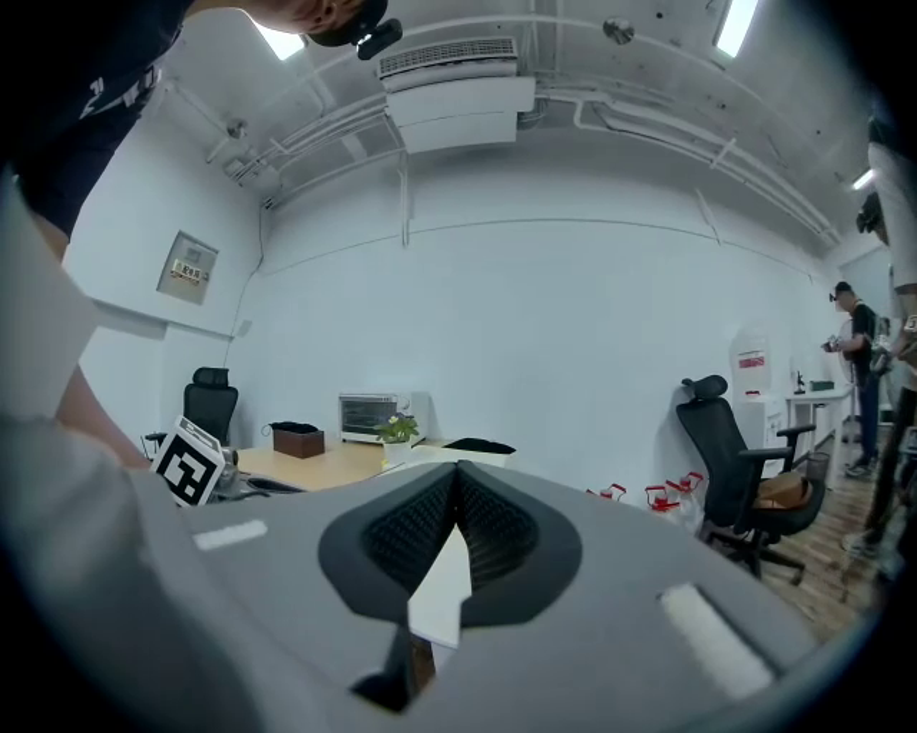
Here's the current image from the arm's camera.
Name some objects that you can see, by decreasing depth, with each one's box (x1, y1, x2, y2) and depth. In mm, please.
white toaster oven: [340, 392, 430, 445], 993 mm
black office chair: [444, 438, 516, 455], 859 mm
brown tissue box: [272, 429, 325, 458], 689 mm
potted green plant: [377, 412, 418, 465], 577 mm

